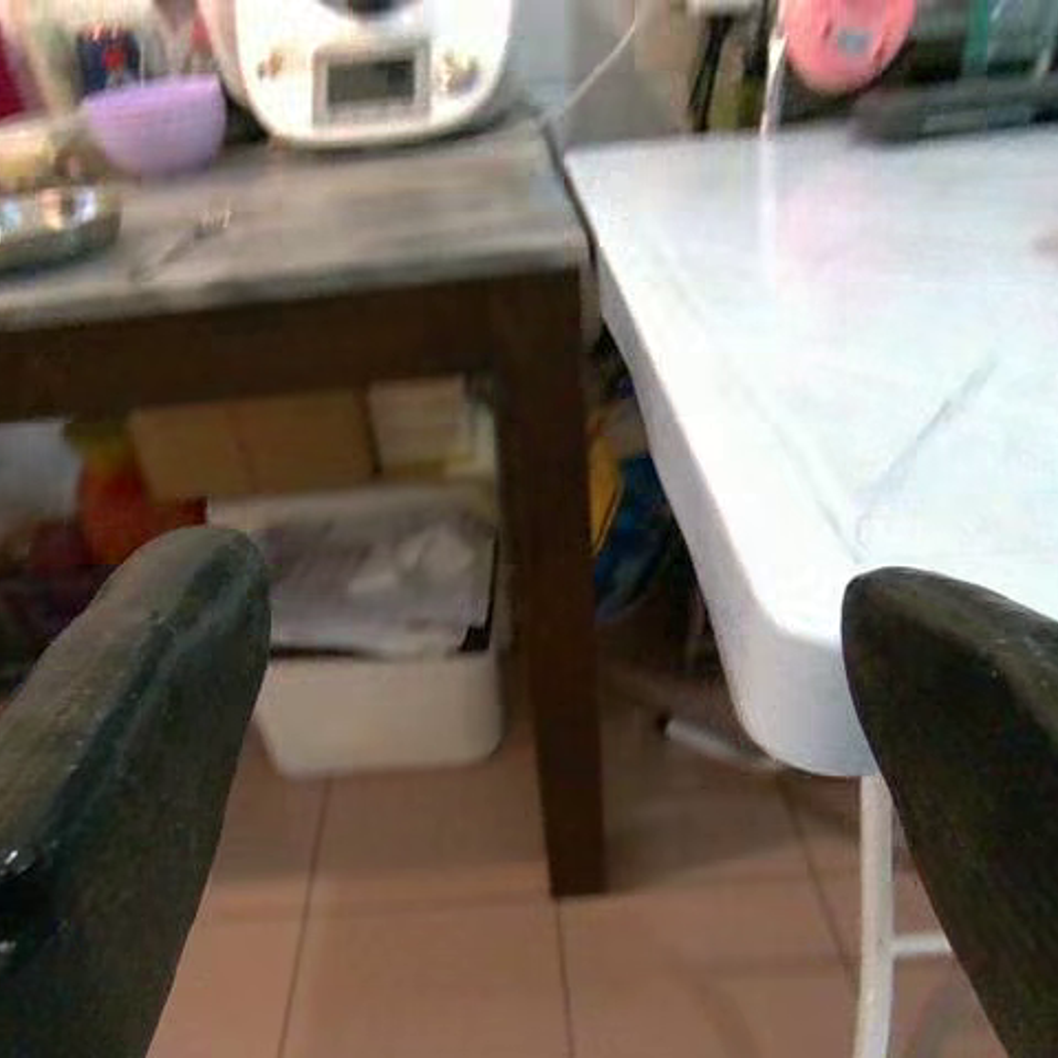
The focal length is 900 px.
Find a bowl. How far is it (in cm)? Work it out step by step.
Location: (153, 126)
Edge pixels: (94, 140), (226, 116)
Span in pixels = sqrt((226 - 94)**2 + (140 - 116)**2) = 134 px
Physical span ~ 12.9 cm
Distance from the camera = focal length * physical span / span in pixels = 900 * 12.9 / 134 = 86.6 cm
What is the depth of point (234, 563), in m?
0.091
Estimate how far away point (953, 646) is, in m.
0.082
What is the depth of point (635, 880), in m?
0.966
